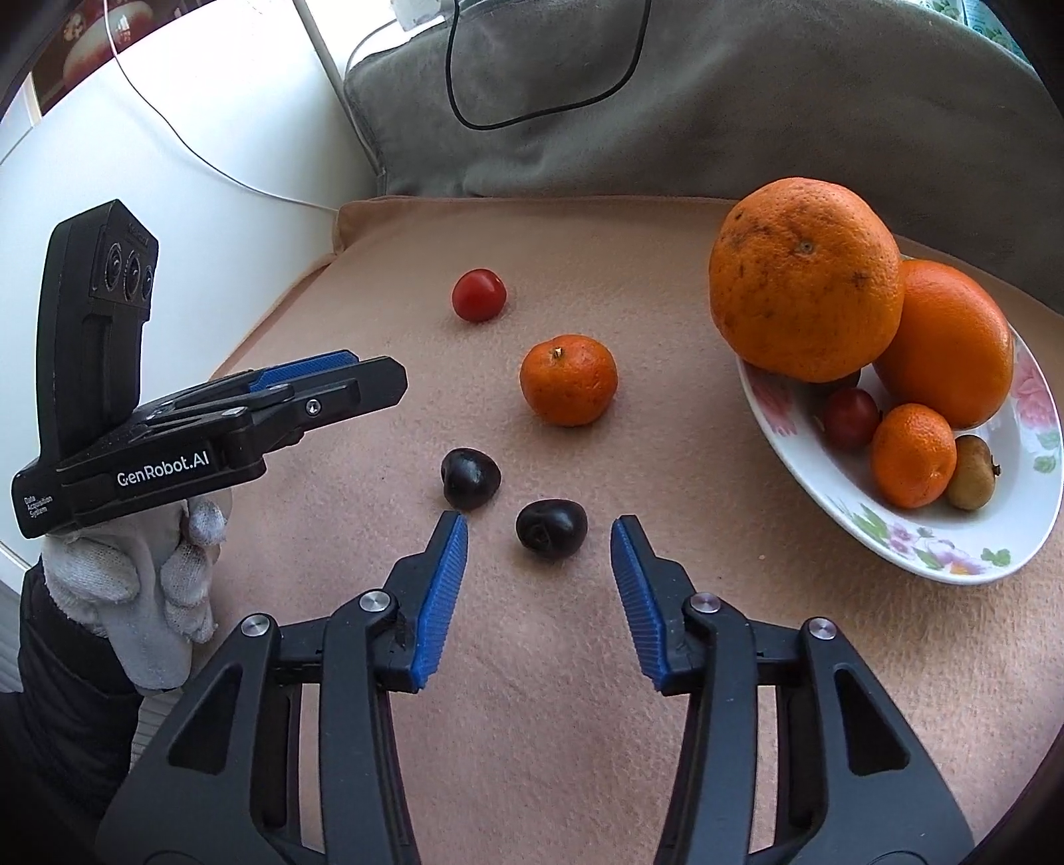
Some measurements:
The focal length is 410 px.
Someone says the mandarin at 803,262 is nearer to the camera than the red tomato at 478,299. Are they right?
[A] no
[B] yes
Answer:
[B] yes
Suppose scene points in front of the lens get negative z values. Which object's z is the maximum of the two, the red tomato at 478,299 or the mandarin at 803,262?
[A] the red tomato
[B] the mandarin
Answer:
[B] the mandarin
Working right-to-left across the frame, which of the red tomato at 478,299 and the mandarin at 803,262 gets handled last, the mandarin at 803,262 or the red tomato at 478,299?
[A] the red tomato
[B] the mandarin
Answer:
[A] the red tomato
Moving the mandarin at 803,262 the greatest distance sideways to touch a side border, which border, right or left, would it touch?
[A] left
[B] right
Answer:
[A] left
